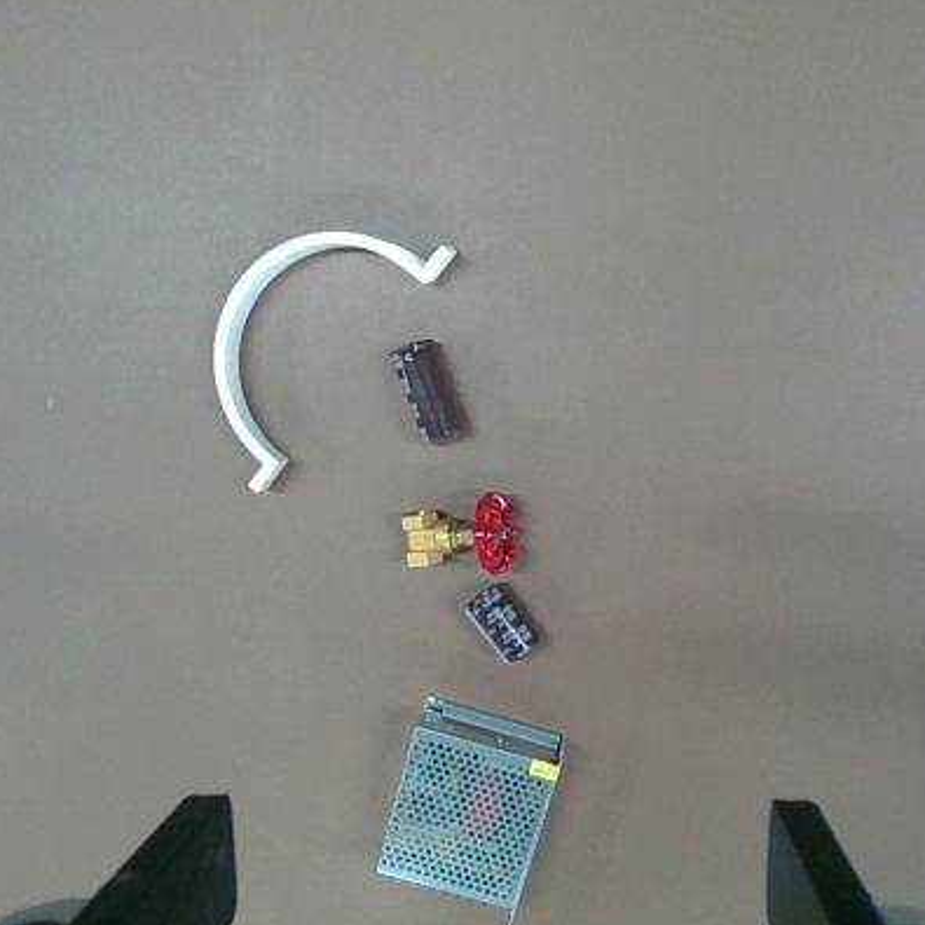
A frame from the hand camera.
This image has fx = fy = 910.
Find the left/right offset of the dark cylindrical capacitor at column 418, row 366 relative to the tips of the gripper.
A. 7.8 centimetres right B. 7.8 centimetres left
B. 7.8 centimetres left

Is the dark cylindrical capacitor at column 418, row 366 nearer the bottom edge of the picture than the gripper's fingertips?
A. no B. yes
A. no

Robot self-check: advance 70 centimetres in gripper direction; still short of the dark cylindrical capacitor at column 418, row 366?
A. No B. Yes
A. No

